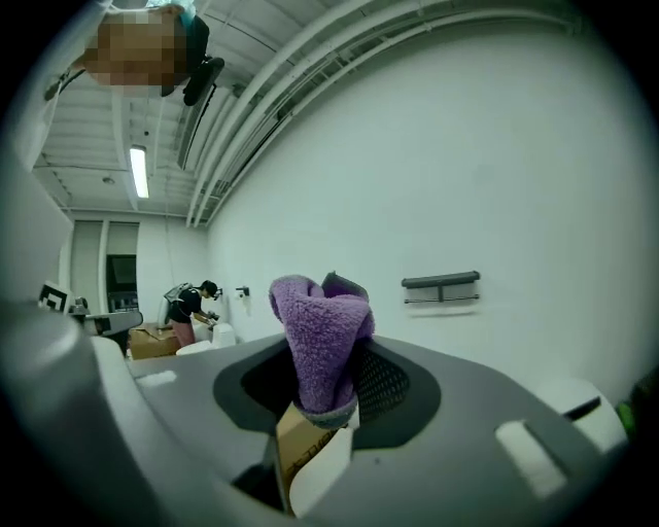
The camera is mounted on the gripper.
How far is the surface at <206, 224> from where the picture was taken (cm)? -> Maybe 303.3 centimeters.
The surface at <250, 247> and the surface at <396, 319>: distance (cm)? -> Estimated: 154.0 centimeters.
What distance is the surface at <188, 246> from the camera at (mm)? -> That's 2778 millimeters.
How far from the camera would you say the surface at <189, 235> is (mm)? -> It's roughly 2833 millimeters from the lens.
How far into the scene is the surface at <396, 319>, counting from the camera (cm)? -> About 67.8 centimeters from the camera.
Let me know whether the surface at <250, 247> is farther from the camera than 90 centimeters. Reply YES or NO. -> YES
